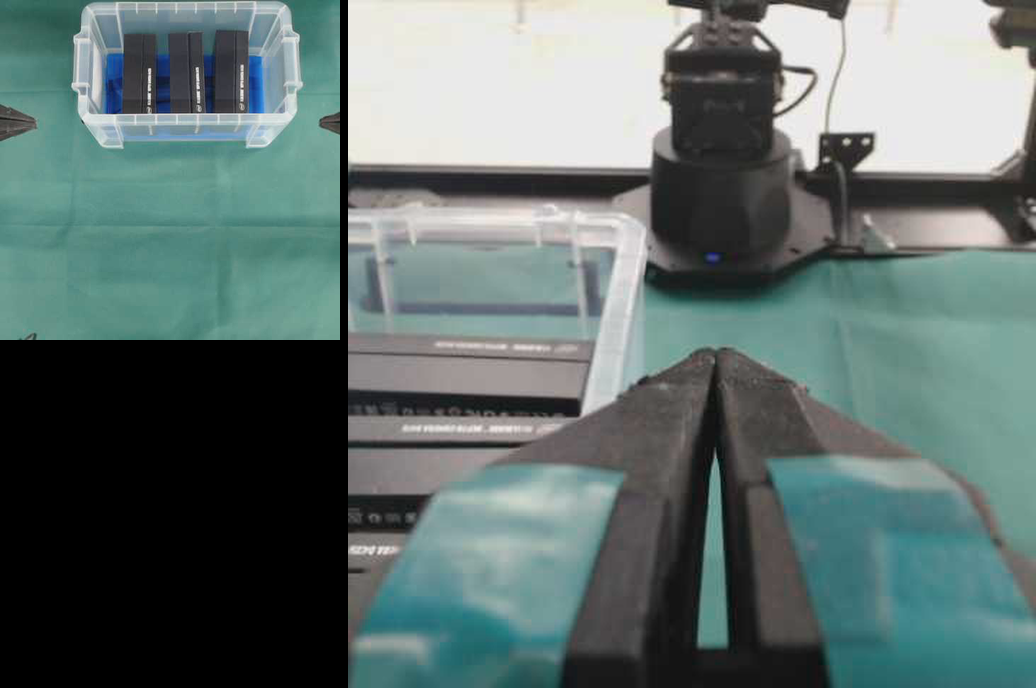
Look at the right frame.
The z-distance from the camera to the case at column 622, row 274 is 18.2 in.
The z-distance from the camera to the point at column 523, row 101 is 88.9 in.
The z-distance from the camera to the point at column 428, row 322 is 20.9 in.
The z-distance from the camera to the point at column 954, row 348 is 26.9 in.
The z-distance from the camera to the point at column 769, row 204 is 29.4 in.
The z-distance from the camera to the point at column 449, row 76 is 95.2 in.
